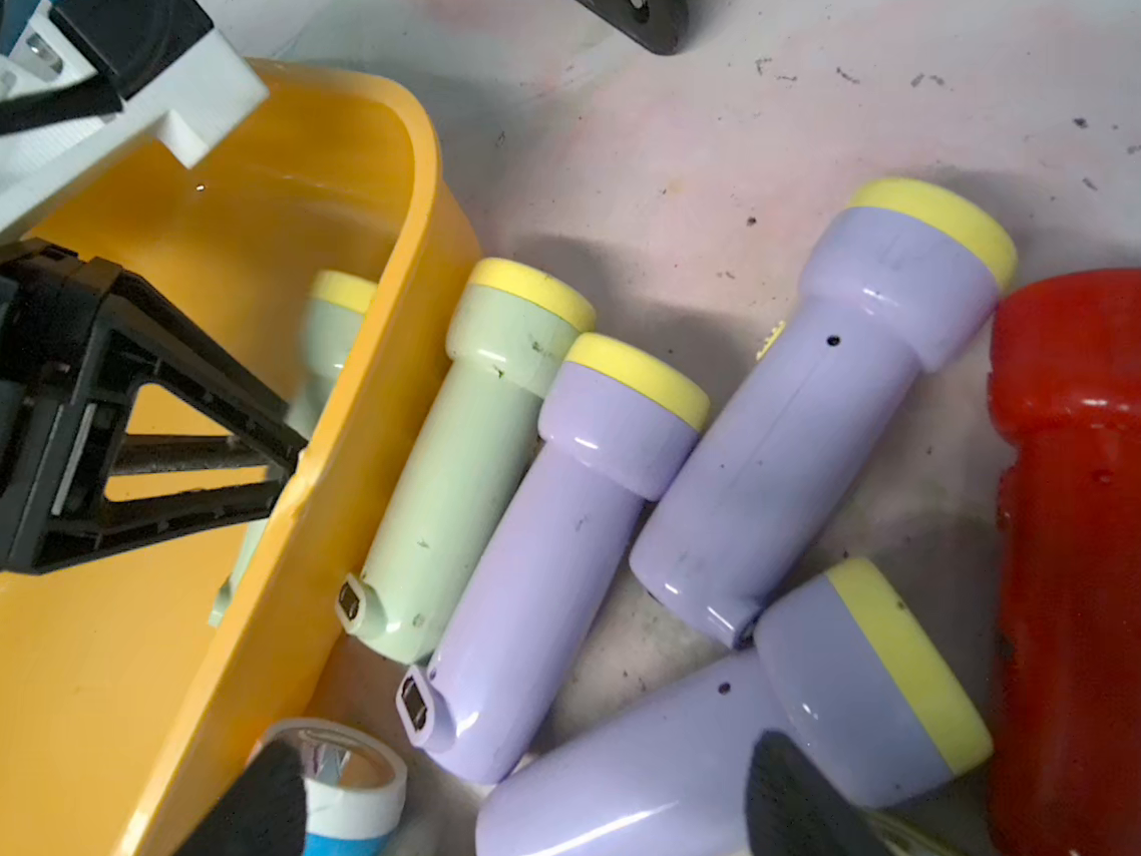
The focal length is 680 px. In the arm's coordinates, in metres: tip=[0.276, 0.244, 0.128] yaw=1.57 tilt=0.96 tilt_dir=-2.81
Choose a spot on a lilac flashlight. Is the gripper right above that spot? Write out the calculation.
Lilac flashlight: pixel (681, 775)
Spot straight below the gripper: (655, 741)
Gap right in the image ≈ 0.006 m
Gap up in the image ≈ -0.007 m
Image right, in the arm's axes = (cos(yaw), sin(yaw)) = (cos(1.57), sin(1.57)) = (0.001, 1.000)
Image up, in the arm's axes = (-sin(yaw), cos(yaw)) = (-1.000, 0.001)
Move = gap right · image right + gap up · image up = 0.006 · (0.001, 1.000) + (-0.007) · (-1.000, 0.001) = (0.007, 0.006) m
New position = tip + move = (0.276, 0.244) + (0.007, 0.006) = (0.283, 0.250) m
Distance to move = √(0.007² + 0.006²) = 0.009 m
Lined up (within 0.02 m)? 0.009 < 0.02, so yes
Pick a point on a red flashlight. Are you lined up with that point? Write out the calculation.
Red flashlight: pixel (1107, 587)
Spot straight below the gripper: (655, 741)
Gap right in the image ≈ 0.098 m
Gap up in the image ≈ 0.029 m
Image right, in the arm's axes = (cos(yaw), sin(yaw)) = (cos(1.57), sin(1.57)) = (0.001, 1.000)
Image up, in the arm's axes = (-sin(yaw), cos(yaw)) = (-1.000, 0.001)
Move = gap right · image right + gap up · image up = 0.098 · (0.001, 1.000) + 0.029 · (-1.000, 0.001) = (-0.029, 0.098) m
New position = tip + move = (0.276, 0.244) + (-0.029, 0.098) = (0.247, 0.342) m
Distance to move = √((-0.029)² + 0.098²) = 0.102 m
Lined up (within 0.02 m)? 0.102 ≥ 0.02, so no
